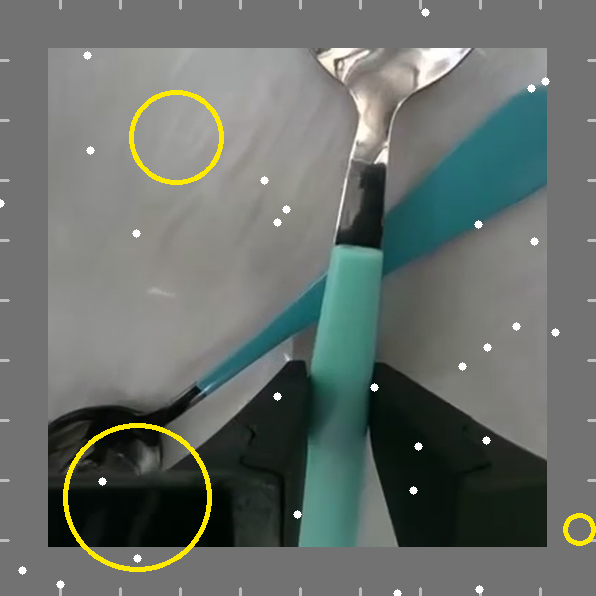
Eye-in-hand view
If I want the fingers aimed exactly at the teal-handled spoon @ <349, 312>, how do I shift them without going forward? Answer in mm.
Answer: 0 mm to the right, 22 mm up
